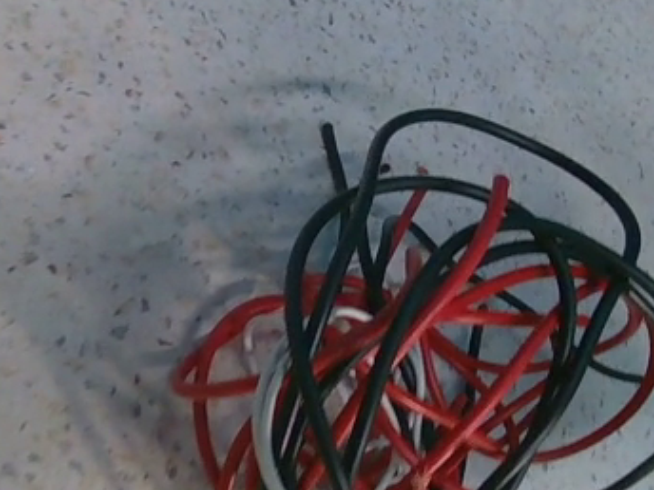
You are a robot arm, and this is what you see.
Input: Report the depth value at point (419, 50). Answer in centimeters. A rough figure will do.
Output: 28 cm
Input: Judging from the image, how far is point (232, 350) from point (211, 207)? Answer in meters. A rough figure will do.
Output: 0.04 m
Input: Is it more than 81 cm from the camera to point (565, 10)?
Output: no
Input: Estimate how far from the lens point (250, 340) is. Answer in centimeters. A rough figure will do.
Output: 19 cm
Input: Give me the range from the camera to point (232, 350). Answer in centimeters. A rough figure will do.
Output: 18 cm
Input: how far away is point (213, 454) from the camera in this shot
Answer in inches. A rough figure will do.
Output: 7 in
